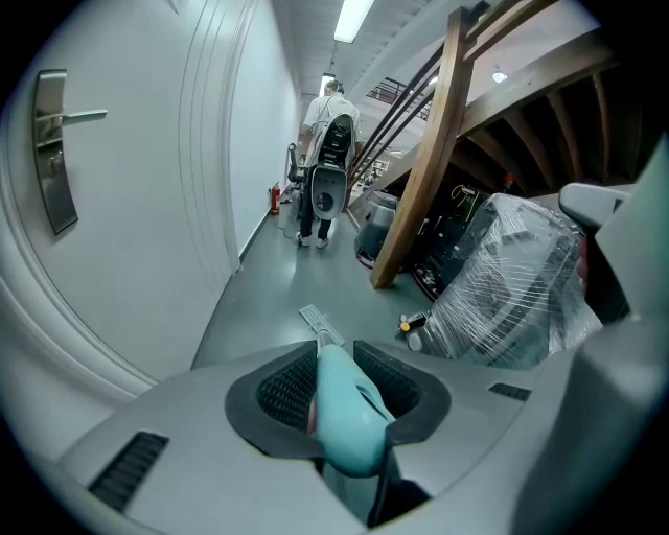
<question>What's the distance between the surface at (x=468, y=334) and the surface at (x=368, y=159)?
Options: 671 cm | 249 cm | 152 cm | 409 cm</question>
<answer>249 cm</answer>
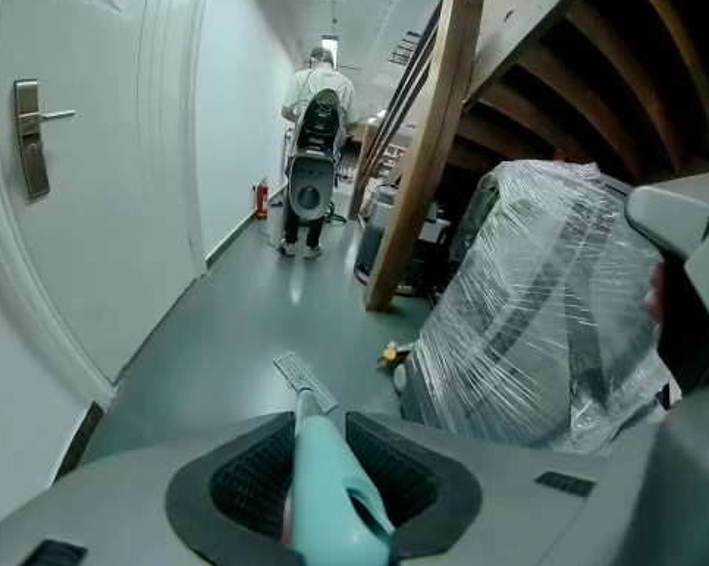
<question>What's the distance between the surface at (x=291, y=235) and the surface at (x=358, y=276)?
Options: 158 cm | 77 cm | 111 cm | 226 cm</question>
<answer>77 cm</answer>
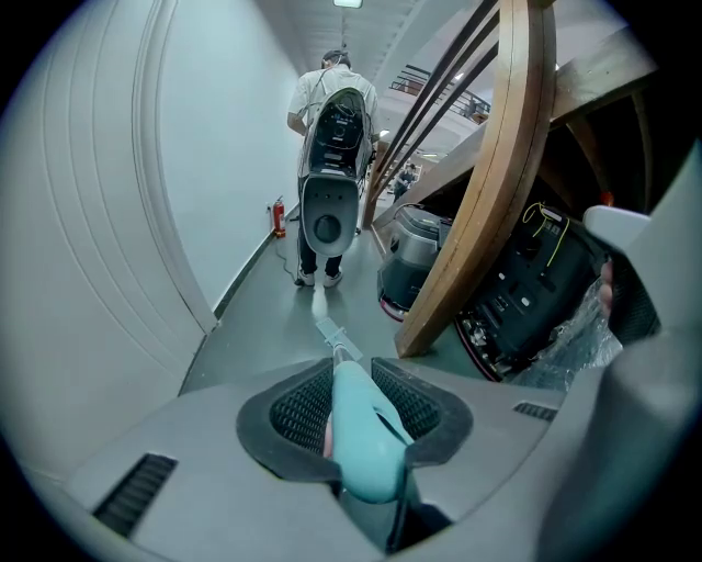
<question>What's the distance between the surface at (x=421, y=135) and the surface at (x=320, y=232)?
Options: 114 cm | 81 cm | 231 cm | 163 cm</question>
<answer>114 cm</answer>
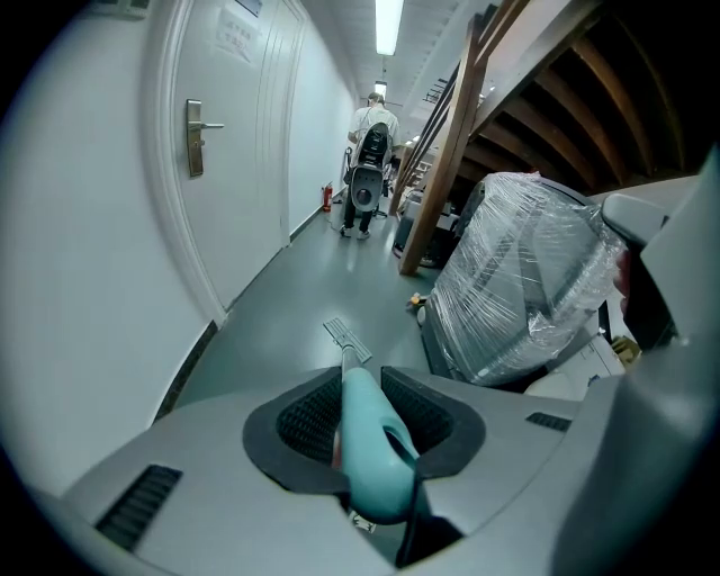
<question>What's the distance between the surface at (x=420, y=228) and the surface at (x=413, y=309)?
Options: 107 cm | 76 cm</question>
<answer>76 cm</answer>
